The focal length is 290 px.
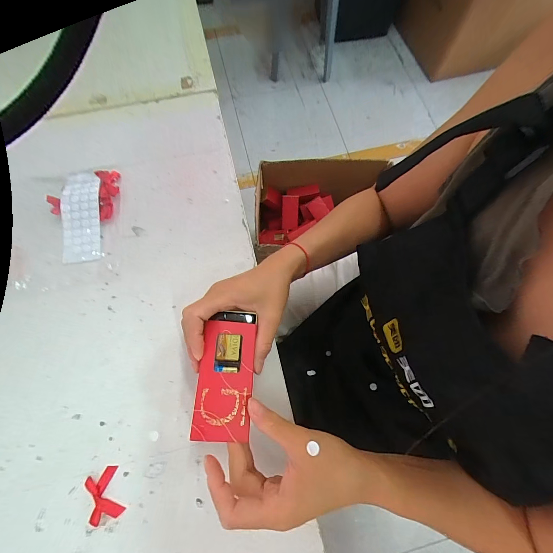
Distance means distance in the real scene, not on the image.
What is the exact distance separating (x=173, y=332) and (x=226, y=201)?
18.5 cm

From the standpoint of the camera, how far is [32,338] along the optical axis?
0.333 metres

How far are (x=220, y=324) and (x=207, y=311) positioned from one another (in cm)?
2.2

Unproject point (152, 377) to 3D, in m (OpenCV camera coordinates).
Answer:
(-0.139, 0.113, 0.320)

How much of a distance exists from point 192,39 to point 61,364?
1.803 feet

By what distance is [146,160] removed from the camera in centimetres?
41.1

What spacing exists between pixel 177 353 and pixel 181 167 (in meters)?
0.259

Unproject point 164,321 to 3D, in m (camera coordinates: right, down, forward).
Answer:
(-0.133, 0.054, 0.340)

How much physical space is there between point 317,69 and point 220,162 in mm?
1459

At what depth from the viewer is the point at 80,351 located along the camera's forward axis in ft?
1.079

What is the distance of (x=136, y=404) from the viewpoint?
311 millimetres

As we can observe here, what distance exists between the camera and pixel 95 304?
13.67 inches

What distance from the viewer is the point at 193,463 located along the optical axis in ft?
0.964

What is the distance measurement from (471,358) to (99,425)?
365 millimetres

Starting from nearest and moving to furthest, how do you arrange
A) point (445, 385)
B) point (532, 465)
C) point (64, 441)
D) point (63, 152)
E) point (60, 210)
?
point (532, 465) < point (445, 385) < point (64, 441) < point (60, 210) < point (63, 152)

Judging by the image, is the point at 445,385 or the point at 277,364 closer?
the point at 445,385

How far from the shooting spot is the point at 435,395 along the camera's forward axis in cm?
26.4

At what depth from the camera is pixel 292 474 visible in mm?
223

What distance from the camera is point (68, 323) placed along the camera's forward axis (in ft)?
1.112

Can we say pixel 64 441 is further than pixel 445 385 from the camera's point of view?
Yes

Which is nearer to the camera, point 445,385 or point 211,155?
point 445,385

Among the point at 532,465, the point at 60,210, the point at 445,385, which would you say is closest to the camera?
the point at 532,465

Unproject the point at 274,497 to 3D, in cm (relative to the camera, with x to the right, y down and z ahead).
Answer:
(-0.2, 16.6, 21.5)
